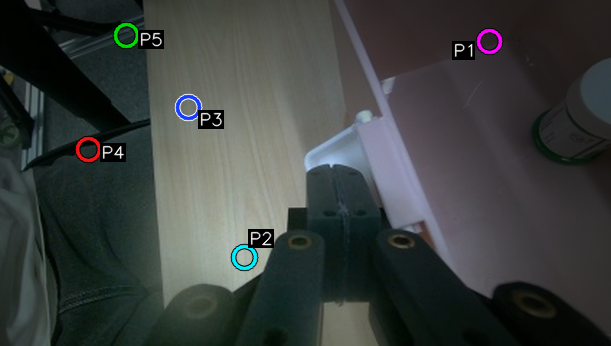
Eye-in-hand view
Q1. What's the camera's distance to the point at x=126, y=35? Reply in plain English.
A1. It's roughly 124.2cm from the lens.

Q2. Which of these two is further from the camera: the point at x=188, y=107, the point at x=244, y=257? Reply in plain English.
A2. The point at x=188, y=107 is the farther one.

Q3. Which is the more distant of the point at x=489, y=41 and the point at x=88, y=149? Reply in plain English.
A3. The more distant is the point at x=88, y=149.

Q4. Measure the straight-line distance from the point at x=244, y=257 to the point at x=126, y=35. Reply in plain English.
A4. Somewhere around 136.9cm.

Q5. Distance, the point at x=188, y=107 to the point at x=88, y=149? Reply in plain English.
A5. Around 18.6cm.

